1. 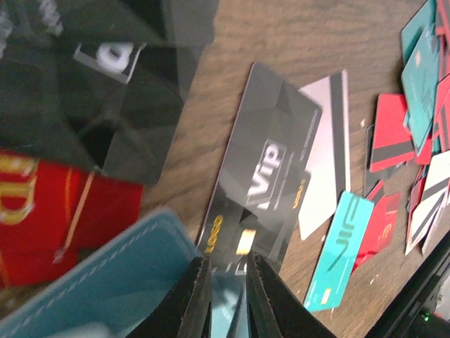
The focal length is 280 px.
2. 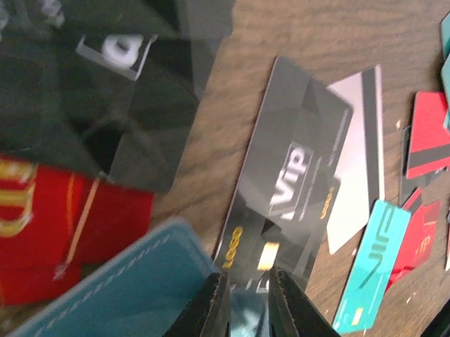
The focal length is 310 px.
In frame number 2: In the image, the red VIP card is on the right.
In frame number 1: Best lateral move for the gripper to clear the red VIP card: left.
